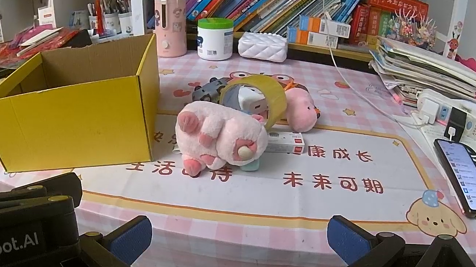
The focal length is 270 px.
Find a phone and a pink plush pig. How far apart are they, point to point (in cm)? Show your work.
Phone: at (464, 177), depth ~ 31.0 cm
Pink plush pig: at (222, 137), depth ~ 29.6 cm
Gap in the image plane ~ 37.0 cm
Depth gap = 31.0 - 29.6 = 1.4 cm
Total distance = sqrt(gap in the image plane**2 + depth gap**2) = sqrt(37.0**2 + 1.4**2) = 37.0 cm
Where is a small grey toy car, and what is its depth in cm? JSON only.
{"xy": [207, 90], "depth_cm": 42.7}
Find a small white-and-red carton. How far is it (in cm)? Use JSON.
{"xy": [284, 144], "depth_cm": 36.6}
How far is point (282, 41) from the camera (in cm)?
65.5
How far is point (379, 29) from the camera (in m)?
0.749
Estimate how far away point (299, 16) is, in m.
0.721
